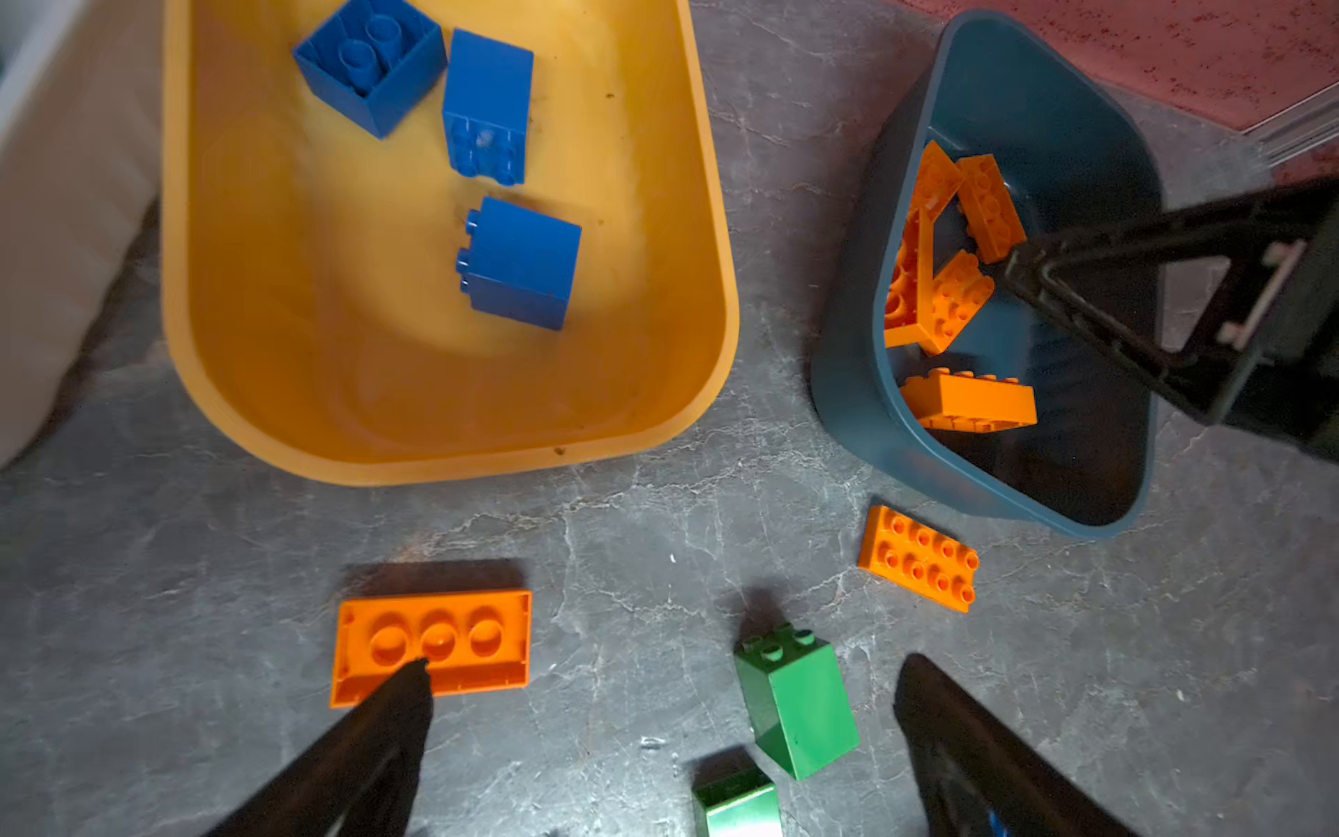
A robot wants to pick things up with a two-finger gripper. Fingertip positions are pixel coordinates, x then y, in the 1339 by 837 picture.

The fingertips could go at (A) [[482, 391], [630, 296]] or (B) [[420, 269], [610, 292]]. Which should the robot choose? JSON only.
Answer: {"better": "B", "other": "slips"}

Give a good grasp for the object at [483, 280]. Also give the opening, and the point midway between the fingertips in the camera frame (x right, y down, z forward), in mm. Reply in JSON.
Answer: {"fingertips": [[431, 259], [601, 295]], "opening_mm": 71, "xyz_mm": [-62, -55, 204]}

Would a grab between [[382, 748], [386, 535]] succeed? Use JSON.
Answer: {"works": false, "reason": "blocked"}

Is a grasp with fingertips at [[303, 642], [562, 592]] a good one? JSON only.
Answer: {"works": true}

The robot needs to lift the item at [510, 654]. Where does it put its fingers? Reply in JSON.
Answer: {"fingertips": [[314, 654], [554, 617]]}

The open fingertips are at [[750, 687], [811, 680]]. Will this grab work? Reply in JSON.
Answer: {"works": false, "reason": "too_narrow"}

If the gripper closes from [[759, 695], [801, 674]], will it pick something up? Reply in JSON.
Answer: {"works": false, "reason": "too_narrow"}

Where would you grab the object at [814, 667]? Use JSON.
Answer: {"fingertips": [[689, 688], [862, 679]]}

